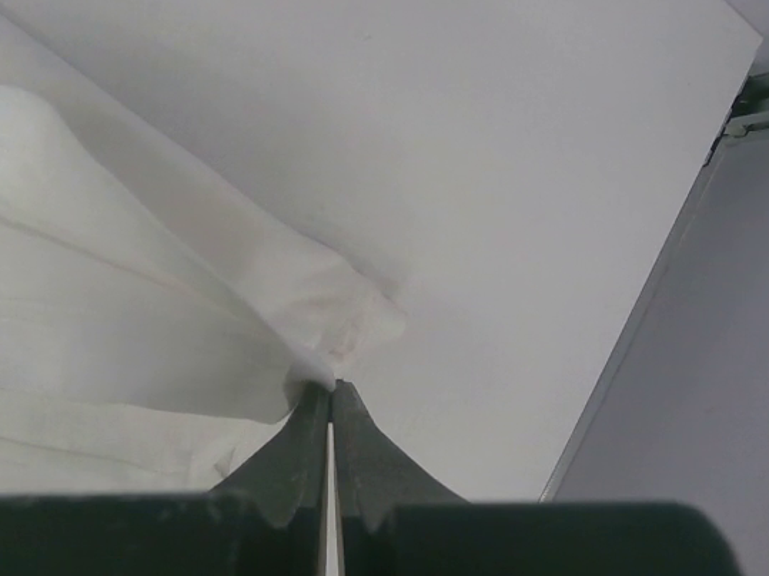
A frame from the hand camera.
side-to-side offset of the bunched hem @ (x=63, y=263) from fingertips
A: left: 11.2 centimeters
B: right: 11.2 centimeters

A

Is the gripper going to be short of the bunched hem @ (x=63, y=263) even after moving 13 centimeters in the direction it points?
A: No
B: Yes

A

